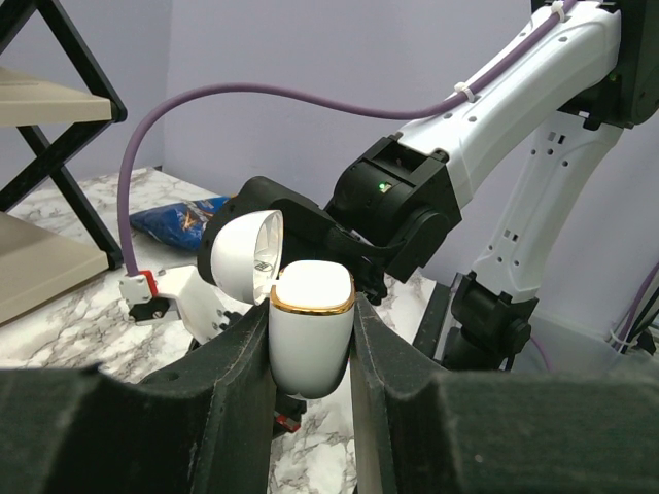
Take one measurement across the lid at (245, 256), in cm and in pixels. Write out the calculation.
Real span ~ 2.7 cm
Edges: (239, 301), (252, 213)
Apparent span = sqrt((252 - 239)**2 + (301 - 213)**2) = 89 px
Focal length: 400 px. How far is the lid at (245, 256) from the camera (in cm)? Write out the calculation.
Distance = focal length * real span / apparent span = 400 * 2.7 / 89 = 12.1 cm
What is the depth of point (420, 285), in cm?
74.3
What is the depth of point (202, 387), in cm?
6.7
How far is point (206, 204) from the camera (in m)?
0.759
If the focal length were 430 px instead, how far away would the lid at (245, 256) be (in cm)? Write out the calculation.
Distance = focal length * real span / apparent span = 430 * 2.7 / 89 = 13.0 cm
